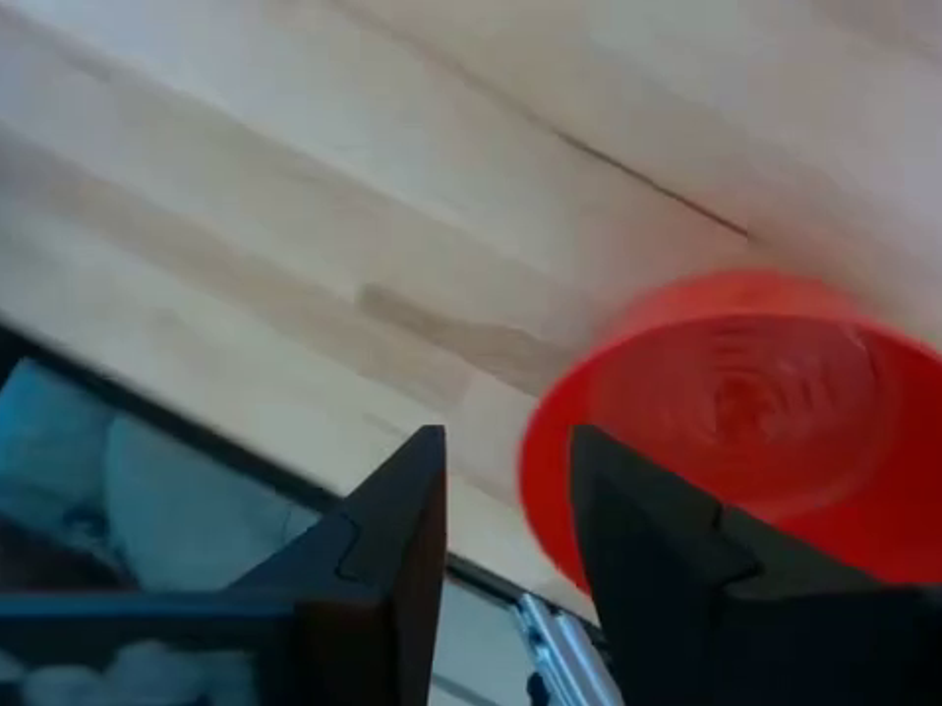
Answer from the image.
(1) Which side of the frame should the arm head for if it wants to avoid the red mini bowl near column 785, row 402: left or right?
Solution: left
(2) Suppose the red mini bowl near column 785, row 402 gets bumped leftward in the photo. Does that move it toward the centre?
Solution: yes
